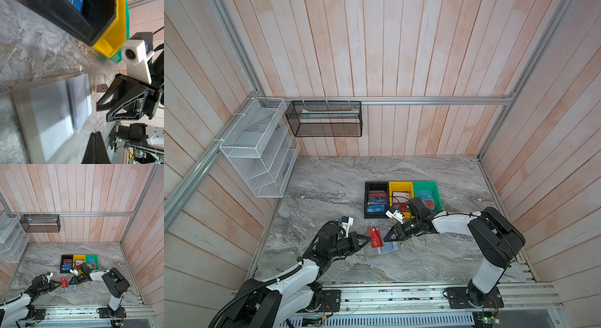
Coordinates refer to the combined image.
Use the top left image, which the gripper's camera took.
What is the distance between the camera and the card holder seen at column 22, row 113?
97 mm.
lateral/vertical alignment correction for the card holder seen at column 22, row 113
Left: 76 mm and up: 19 mm.
